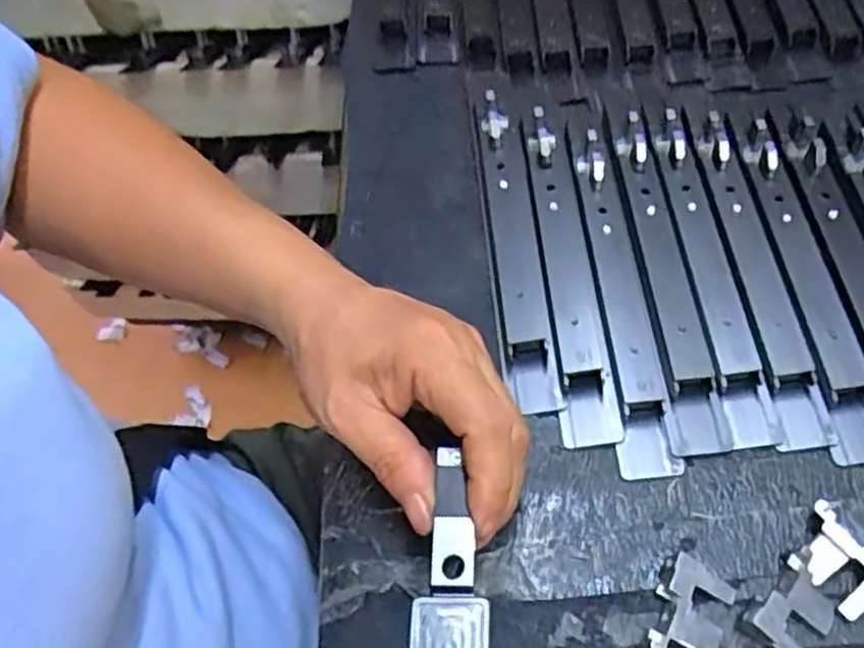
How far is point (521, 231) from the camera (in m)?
0.34
